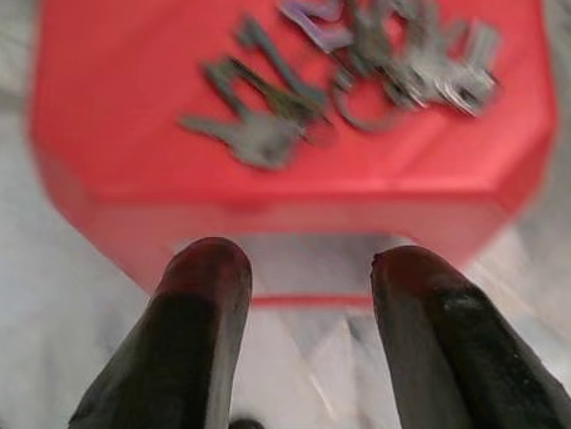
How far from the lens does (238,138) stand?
0.236m

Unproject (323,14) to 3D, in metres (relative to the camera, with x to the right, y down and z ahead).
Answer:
(0.019, -0.097, 0.249)

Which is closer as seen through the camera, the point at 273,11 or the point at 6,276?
the point at 273,11

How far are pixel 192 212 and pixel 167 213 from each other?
0.52 inches

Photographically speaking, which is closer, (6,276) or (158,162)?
(158,162)

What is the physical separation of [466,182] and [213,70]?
13.0cm

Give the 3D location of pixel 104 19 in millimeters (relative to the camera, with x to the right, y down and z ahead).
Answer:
(-92, -98, 260)

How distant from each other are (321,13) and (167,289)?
19.8 centimetres

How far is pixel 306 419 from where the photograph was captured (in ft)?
2.041

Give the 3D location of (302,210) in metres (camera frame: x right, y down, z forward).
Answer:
(0.008, -0.002, 0.241)

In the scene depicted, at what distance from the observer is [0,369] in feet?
2.136

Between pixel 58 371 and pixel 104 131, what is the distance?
51.5 cm

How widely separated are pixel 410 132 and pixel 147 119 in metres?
0.125

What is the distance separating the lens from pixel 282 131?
0.235m

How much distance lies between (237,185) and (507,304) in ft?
1.771

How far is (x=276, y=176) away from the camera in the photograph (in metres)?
0.234

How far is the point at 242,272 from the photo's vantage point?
0.117m

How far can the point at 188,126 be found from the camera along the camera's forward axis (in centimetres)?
24.0

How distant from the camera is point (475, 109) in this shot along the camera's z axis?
9.23 inches

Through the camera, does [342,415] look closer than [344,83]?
No

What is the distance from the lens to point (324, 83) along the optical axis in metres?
0.243
